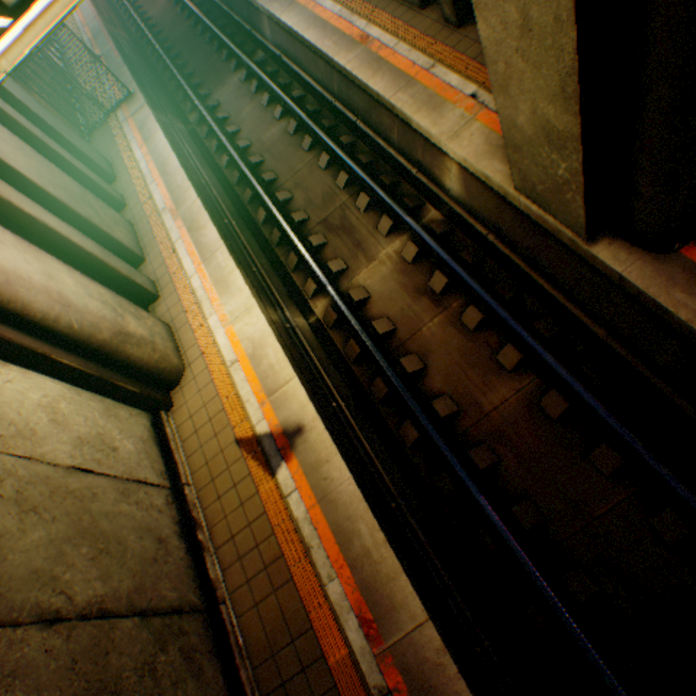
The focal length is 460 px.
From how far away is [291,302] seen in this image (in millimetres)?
10082

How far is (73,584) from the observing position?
199 inches

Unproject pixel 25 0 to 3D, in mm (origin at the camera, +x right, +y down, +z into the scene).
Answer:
(-4014, -4311, 5917)

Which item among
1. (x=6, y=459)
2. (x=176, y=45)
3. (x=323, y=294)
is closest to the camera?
(x=6, y=459)

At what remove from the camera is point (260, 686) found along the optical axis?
5.92 metres

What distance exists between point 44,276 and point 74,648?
510 centimetres

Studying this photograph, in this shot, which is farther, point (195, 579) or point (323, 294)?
point (323, 294)

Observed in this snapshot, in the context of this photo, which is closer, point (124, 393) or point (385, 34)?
point (124, 393)

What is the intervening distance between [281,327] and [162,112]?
35.4ft

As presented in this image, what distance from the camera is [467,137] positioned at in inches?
322

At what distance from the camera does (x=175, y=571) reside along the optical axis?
6.37 metres

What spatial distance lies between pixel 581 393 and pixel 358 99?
28.2 ft

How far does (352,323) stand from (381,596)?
469 cm

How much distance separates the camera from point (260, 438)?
7.53 meters

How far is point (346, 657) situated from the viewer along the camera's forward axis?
18.4 ft

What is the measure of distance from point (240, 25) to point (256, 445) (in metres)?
16.7

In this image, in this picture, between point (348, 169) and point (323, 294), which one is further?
point (348, 169)

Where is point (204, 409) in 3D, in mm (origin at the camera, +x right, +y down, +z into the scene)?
(-2591, 1104, 8354)

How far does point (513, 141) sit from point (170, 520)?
729 centimetres

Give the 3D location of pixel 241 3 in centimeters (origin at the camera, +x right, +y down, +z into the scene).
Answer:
(-360, -1164, 1606)

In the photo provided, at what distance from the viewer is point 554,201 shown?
6.36m

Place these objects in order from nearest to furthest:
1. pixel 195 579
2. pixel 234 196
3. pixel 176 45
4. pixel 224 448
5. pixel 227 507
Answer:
pixel 195 579
pixel 227 507
pixel 224 448
pixel 234 196
pixel 176 45

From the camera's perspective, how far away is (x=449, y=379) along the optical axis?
781 centimetres
